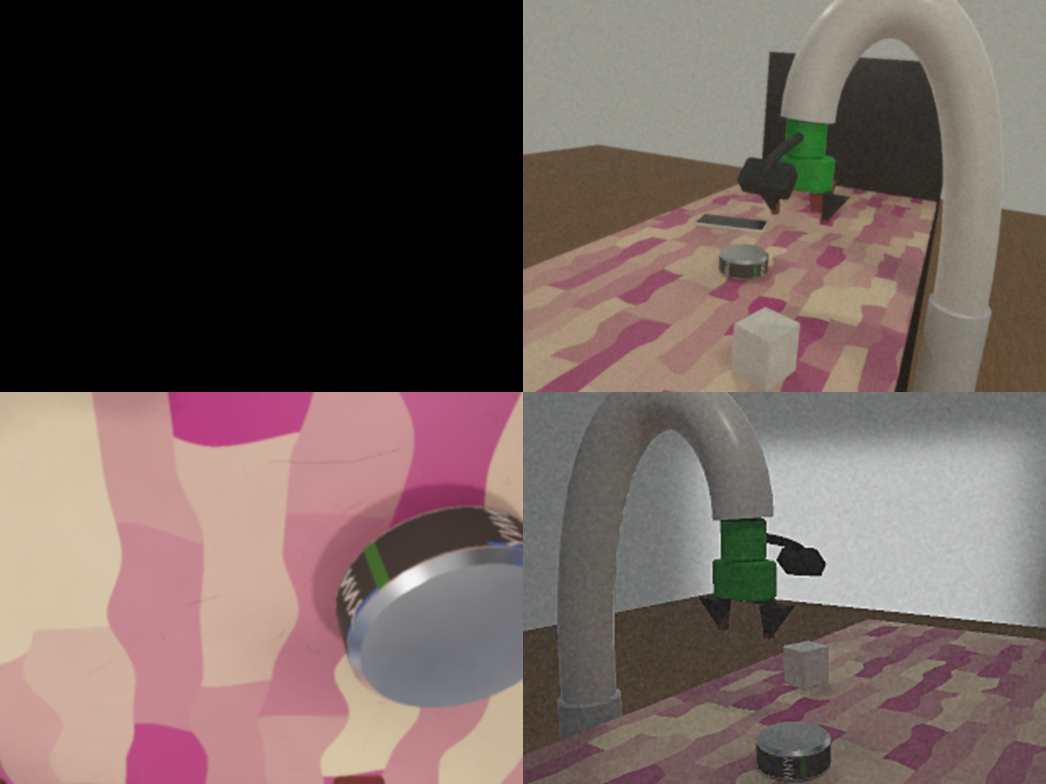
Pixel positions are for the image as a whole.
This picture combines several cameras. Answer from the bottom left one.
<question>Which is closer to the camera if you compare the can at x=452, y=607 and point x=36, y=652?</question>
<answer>the can at x=452, y=607</answer>
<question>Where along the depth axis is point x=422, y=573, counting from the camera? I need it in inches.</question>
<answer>roughly 8.6 inches</answer>
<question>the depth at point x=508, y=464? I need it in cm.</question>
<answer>roughly 23.4 centimetres</answer>
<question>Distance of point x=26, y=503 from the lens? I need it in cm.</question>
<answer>roughly 22.2 centimetres</answer>
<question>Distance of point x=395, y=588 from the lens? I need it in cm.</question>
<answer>roughly 22.3 centimetres</answer>
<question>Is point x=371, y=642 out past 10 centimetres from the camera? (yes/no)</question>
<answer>yes</answer>
